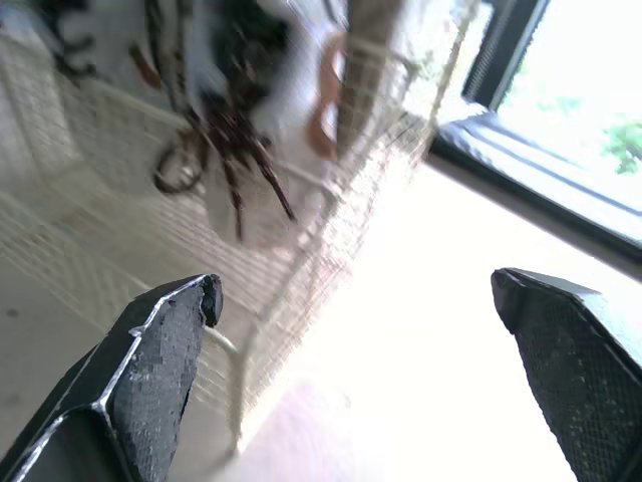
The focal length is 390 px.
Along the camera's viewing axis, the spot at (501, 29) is 546 millimetres out.
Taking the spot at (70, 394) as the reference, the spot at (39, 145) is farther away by 228 millimetres.
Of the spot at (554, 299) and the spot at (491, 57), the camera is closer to the spot at (554, 299).
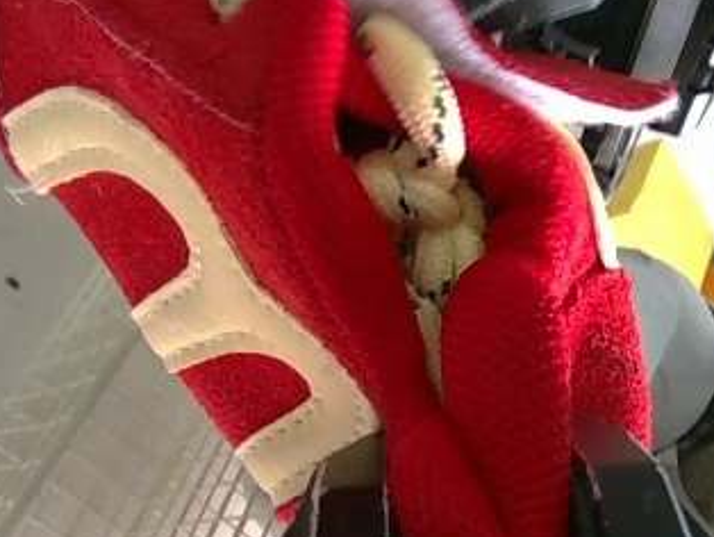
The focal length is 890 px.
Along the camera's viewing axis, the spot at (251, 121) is 90 millimetres out.
